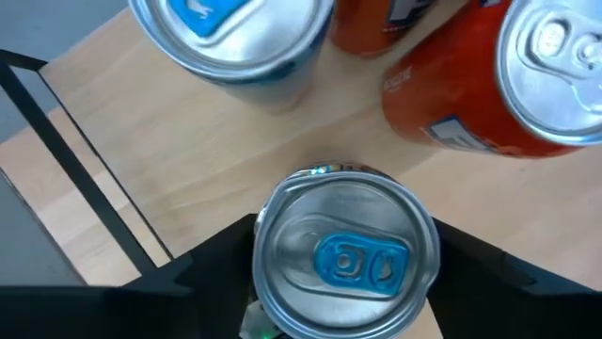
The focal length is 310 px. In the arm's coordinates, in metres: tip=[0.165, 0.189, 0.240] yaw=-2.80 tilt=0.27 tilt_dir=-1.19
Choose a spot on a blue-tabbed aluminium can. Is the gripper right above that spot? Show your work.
Blue-tabbed aluminium can: at (347, 254)
Spot straight below the gripper: (331, 225)
Gap right in the picture: about 0.003 m
Gap up in the picture: about -0.001 m
Picture right, in the arm's axes = (cos(yaw), sin(yaw)) = (cos(-2.80), sin(-2.80)) = (-0.942, -0.335)
Picture up, in the arm's axes = (-sin(yaw), cos(yaw)) = (0.335, -0.942)
Move = gap right * picture right + gap up * picture up = 0.003 * (-0.942, -0.335) + (-0.001) * (0.335, -0.942) = (-0.003, 0.000) m
Goal = tip + move = (0.165, 0.189) + (-0.003, 0.000) = (0.162, 0.189) m
Length of the move = sqrt((-0.003)^2 + 0.000^2) = 0.003 m
Lined up (within 0.02 m)? 0.003 < 0.02, so yes
